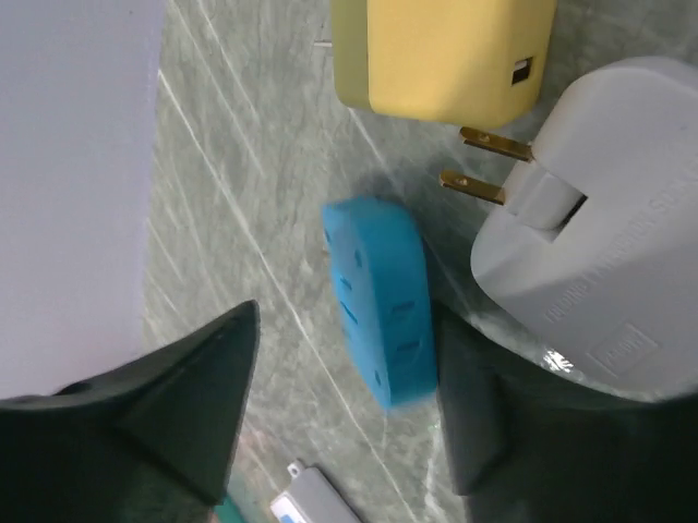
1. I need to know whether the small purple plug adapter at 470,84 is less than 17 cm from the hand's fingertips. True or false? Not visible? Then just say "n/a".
n/a
2. Looking at the image, is the grey plug at 610,241 situated on the gripper's left or right? Not visible? Then just say "n/a".
Should be right.
3. Is there a blue plug in view? True or false?
True.
4. is there a yellow adapter here
True or false?
True.
